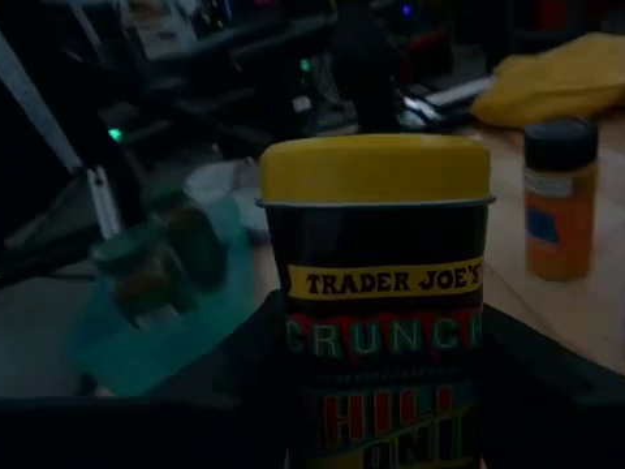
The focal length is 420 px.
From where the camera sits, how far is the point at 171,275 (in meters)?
0.330

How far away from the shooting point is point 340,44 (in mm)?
525

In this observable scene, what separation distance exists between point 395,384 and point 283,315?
27 millimetres

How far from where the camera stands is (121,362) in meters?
0.311

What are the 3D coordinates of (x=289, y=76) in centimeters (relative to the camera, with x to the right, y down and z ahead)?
(-5.1, -36.5, 98.7)

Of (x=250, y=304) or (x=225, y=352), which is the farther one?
(x=250, y=304)

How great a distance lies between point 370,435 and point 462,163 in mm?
52

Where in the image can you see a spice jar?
(374, 280)

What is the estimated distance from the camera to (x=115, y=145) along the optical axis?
54.4cm

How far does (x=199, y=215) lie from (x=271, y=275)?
0.292 feet

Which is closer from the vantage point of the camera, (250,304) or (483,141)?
(250,304)

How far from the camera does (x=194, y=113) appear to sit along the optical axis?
0.548 metres

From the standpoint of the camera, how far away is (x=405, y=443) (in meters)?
0.076

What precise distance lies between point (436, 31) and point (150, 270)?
377.1cm

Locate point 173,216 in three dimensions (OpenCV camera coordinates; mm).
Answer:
(-123, -16, 389)

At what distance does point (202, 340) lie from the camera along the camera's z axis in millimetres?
311

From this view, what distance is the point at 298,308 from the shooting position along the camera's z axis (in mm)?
79

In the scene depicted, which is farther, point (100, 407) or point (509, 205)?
point (509, 205)
